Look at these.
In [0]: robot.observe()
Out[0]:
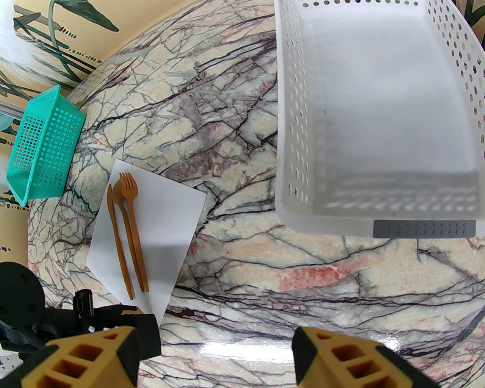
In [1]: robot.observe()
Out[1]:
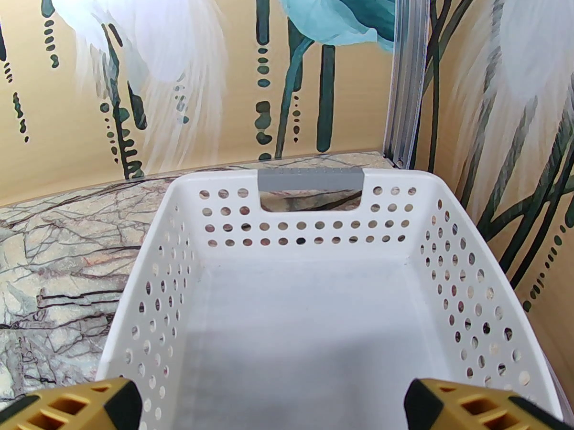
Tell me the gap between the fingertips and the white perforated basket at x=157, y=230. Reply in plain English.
About 0.13 m straight-line.
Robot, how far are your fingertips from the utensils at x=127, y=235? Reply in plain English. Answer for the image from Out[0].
My estimate: 0.29 m.
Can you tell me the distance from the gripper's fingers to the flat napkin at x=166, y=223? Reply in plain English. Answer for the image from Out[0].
About 0.24 m straight-line.
